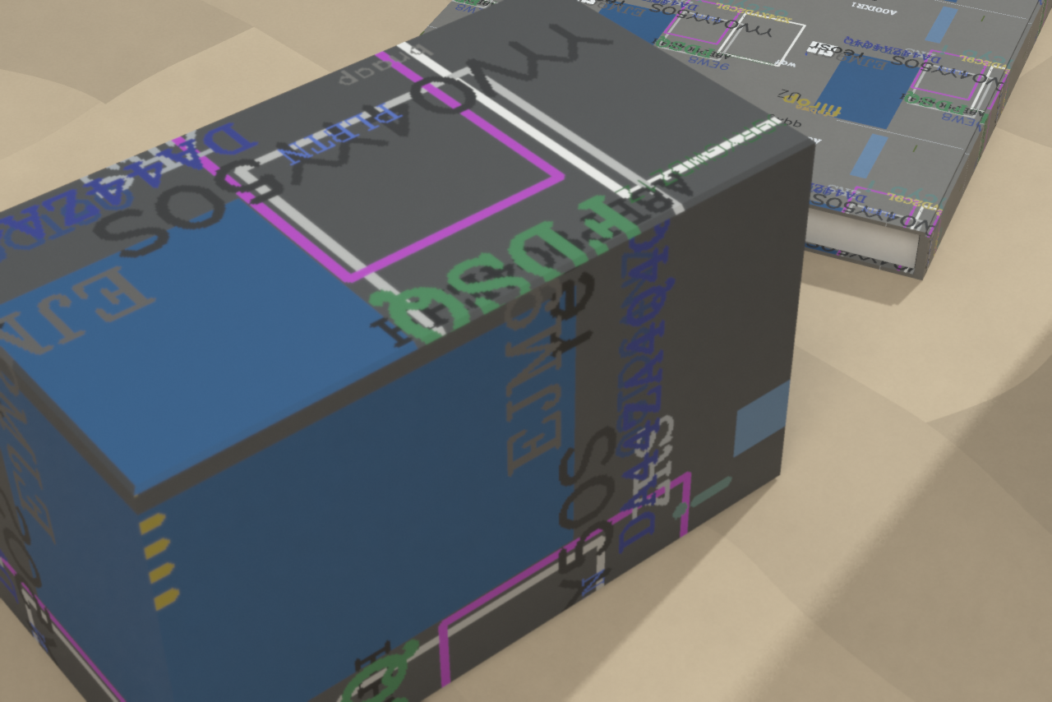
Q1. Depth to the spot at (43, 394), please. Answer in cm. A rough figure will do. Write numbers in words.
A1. Twenty-seven centimetres

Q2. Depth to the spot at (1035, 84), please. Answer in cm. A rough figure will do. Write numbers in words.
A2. Forty-seven centimetres

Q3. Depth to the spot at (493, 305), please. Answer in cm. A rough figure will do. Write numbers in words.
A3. Twenty-eight centimetres

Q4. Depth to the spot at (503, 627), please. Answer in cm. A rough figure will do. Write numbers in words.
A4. Thirty-three centimetres

